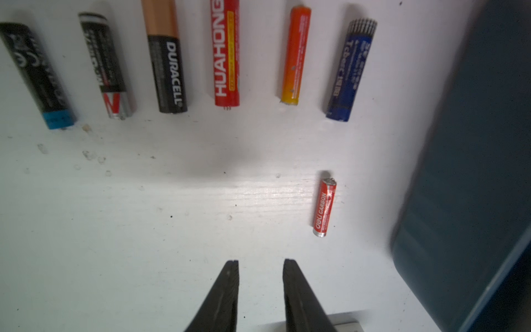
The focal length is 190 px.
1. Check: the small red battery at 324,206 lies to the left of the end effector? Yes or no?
no
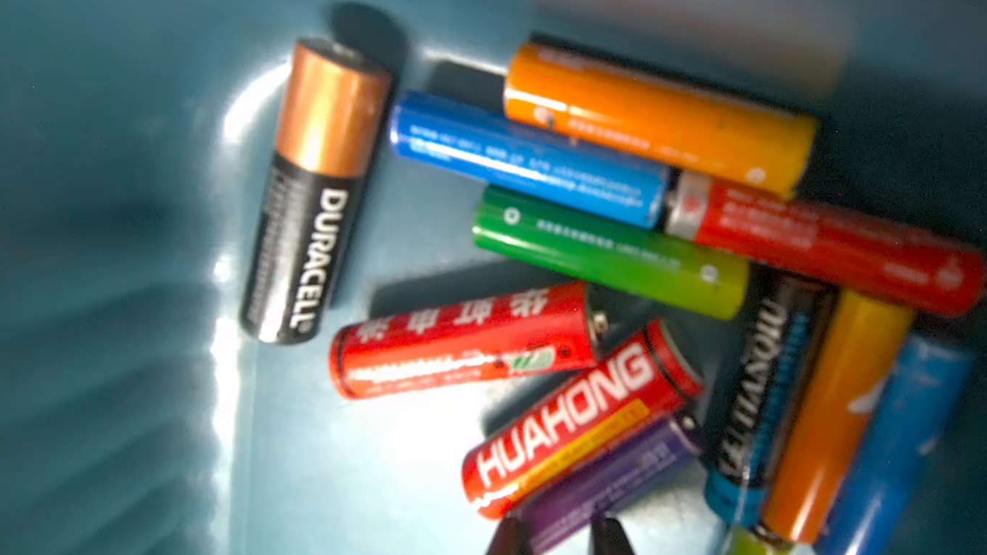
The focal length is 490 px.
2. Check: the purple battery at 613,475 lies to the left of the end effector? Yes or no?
no
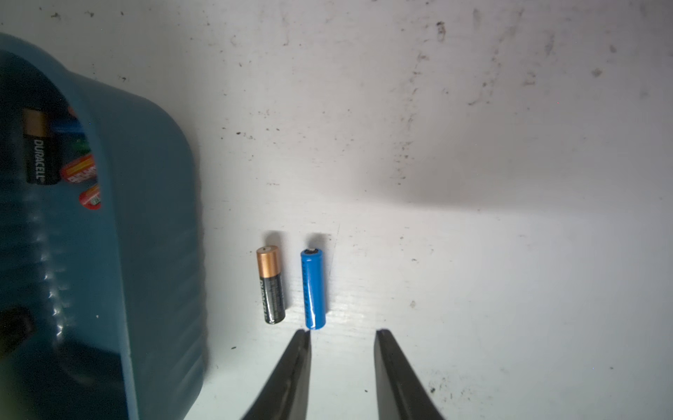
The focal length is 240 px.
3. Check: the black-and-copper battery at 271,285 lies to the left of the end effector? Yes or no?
yes
